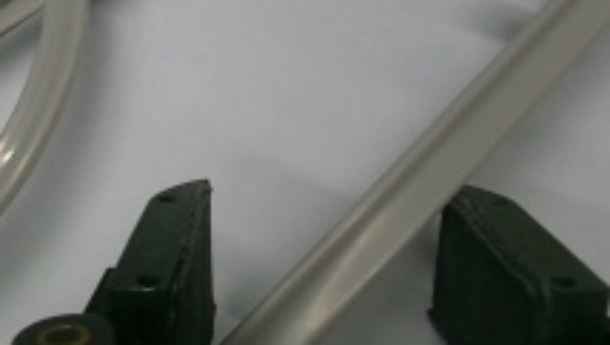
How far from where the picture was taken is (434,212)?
0.09 meters

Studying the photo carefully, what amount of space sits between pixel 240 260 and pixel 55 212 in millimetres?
39

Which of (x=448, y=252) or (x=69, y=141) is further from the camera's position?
(x=69, y=141)

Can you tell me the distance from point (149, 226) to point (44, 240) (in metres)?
0.05

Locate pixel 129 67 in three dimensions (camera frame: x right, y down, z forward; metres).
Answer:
(-0.038, -0.023, 0.133)

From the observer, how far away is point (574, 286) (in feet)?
0.22

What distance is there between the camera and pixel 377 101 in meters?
0.12

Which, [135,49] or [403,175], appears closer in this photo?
[403,175]

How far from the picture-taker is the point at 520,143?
0.12m

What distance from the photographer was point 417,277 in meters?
0.11

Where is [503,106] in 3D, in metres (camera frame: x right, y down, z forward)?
(0.028, -0.009, 0.092)

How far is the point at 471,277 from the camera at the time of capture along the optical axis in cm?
8.1

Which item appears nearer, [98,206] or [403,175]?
[403,175]

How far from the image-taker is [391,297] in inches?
4.31

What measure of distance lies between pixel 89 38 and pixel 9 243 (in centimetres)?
4.8

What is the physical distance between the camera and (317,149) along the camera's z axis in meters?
0.12

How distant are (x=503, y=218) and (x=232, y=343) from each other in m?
0.04

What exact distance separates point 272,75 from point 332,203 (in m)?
0.03

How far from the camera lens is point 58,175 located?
0.408ft

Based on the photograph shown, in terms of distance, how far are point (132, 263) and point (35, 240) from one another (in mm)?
59

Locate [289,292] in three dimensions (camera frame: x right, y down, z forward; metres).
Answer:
(-0.002, 0.016, 0.083)
